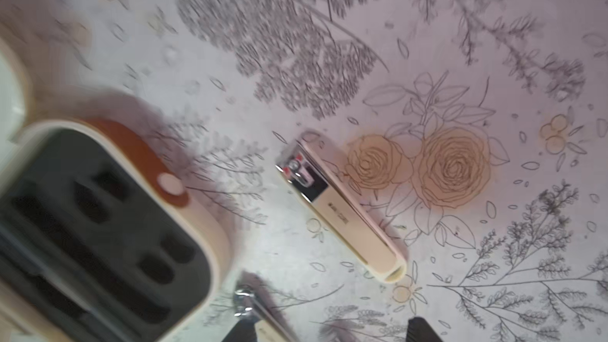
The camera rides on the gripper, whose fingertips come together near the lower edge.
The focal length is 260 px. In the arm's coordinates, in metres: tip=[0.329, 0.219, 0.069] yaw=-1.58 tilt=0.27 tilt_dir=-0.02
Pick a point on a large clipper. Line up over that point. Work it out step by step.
Large clipper: pixel (344, 210)
Going straight down, the gripper lands at: (330, 266)
Gap right in the image ≈ 0.007 m
Gap up in the image ≈ 0.035 m
Image right, in the arm's axes = (cos(yaw), sin(yaw)) = (cos(-1.58), sin(-1.58)) = (-0.009, -1.000)
Image up, in the arm's axes = (-sin(yaw), cos(yaw)) = (1.000, -0.009)
Move = gap right × image right + gap up × image up = 0.007 × (-0.009, -1.000) + 0.035 × (1.000, -0.009) = (0.035, -0.007) m
Goal = tip + move = (0.329, 0.219) + (0.035, -0.007) = (0.364, 0.212) m
Length of the move = √(0.035² + (-0.007)²) = 0.036 m
Already lined up (within 0.02 m)? 0.036 ≥ 0.02, so no
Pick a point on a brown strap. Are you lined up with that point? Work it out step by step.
Brown strap: pixel (155, 161)
Going straight down, the gripper lands at: (330, 266)
Gap right in the image ≈ -0.087 m
Gap up in the image ≈ 0.056 m
Image right, in the arm's axes = (cos(yaw), sin(yaw)) = (cos(-1.58), sin(-1.58)) = (-0.009, -1.000)
Image up, in the arm's axes = (-sin(yaw), cos(yaw)) = (1.000, -0.009)
Move = gap right × image right + gap up × image up = -0.087 × (-0.009, -1.000) + 0.056 × (1.000, -0.009) = (0.057, 0.086) m
Goal = tip + move = (0.329, 0.219) + (0.057, 0.086) = (0.386, 0.305) m
Length of the move = √(0.057² + 0.086²) = 0.103 m
Lined up (within 0.02 m)? 0.103 ≥ 0.02, so no
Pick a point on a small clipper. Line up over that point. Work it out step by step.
Small clipper: pixel (271, 323)
Going straight down, the gripper lands at: (330, 266)
Gap right in the image ≈ -0.034 m
Gap up in the image ≈ -0.030 m
Image right, in the arm's axes = (cos(yaw), sin(yaw)) = (cos(-1.58), sin(-1.58)) = (-0.009, -1.000)
Image up, in the arm's axes = (-sin(yaw), cos(yaw)) = (1.000, -0.009)
Move = gap right × image right + gap up × image up = -0.034 × (-0.009, -1.000) + (-0.030) × (1.000, -0.009) = (-0.030, 0.034) m
Goal = tip + move = (0.329, 0.219) + (-0.030, 0.034) = (0.299, 0.253) m
Length of the move = √((-0.030)² + 0.034²) = 0.045 m
Already lined up (within 0.02 m)? 0.045 ≥ 0.02, so no
